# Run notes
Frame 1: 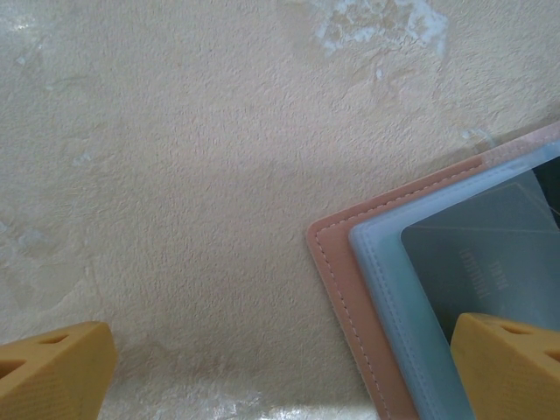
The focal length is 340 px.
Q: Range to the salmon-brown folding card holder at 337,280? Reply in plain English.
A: 10.6 cm, roughly.
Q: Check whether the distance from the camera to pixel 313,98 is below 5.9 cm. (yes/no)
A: no
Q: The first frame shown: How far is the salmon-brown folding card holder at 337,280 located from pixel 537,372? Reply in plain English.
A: Just about 5.2 cm.
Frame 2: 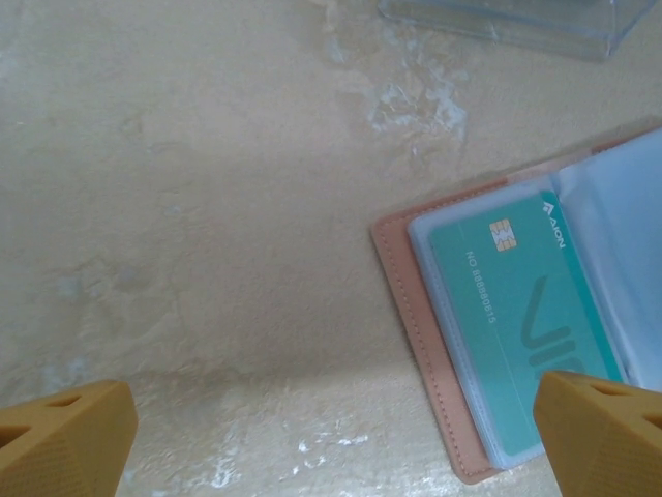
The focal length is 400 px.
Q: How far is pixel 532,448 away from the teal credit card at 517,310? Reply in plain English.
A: 4.9 cm or so.
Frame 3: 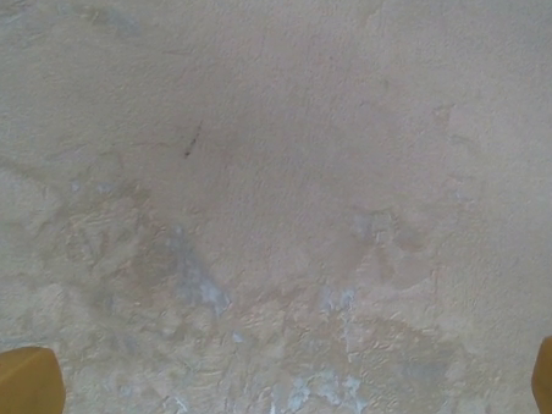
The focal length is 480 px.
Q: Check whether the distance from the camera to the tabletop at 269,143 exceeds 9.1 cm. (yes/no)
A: yes
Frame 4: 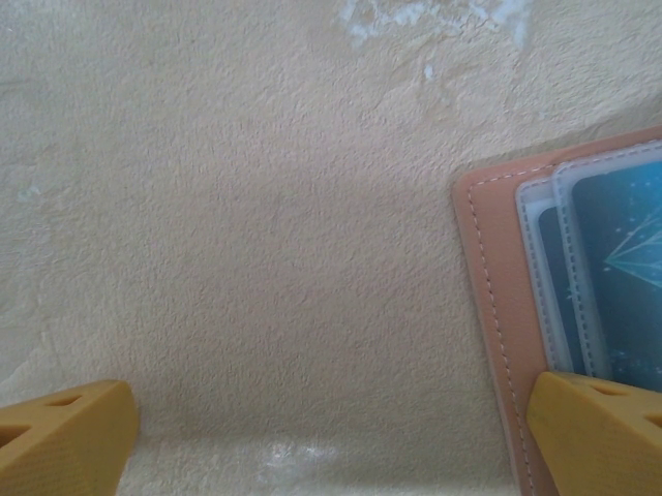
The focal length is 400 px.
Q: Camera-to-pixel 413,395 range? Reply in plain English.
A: It's roughly 9.5 cm from the lens.
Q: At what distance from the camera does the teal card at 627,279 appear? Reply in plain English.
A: Close to 8.2 cm.
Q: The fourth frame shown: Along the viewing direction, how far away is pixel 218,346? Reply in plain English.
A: It's roughly 9.5 cm from the lens.
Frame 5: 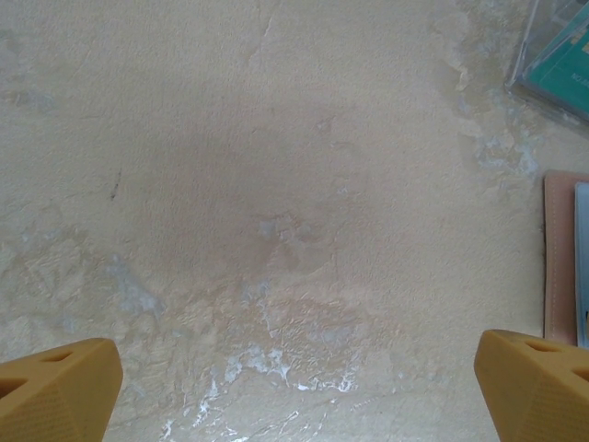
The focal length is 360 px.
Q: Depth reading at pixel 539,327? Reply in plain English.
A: About 19.8 cm.
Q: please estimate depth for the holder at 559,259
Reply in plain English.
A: Around 20.4 cm.
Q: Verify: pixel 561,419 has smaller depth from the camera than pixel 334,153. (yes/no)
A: yes
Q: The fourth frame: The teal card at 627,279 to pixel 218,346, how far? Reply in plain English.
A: About 9.0 cm, straight-line.
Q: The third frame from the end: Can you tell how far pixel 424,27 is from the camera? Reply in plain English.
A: Somewhere near 20.4 cm.
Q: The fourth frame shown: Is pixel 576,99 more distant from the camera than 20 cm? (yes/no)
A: no
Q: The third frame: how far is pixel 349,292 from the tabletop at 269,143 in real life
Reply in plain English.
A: Close to 6.5 cm.
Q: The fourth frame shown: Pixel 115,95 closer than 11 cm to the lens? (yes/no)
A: yes
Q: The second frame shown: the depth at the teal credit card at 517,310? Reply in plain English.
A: Around 14.9 cm.
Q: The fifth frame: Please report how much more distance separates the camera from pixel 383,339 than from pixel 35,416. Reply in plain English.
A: Pixel 383,339 is 11.5 cm farther back.
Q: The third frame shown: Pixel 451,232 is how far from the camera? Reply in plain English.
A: About 19.6 cm.
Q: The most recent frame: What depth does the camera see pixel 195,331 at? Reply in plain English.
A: Looks like 16.5 cm.
